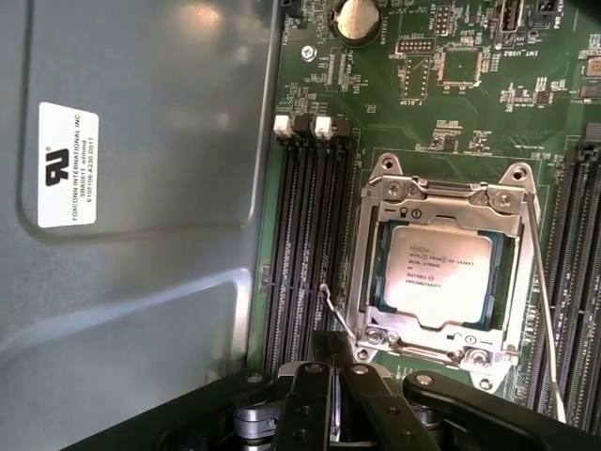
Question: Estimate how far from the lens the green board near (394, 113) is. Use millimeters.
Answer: It's roughly 173 millimeters from the lens.

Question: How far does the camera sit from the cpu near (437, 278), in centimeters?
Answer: 16.3 centimeters from the camera.

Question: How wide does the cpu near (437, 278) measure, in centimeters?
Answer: Probably around 4.3 centimeters.

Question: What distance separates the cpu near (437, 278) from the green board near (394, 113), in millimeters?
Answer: Best guess: 78 millimeters.

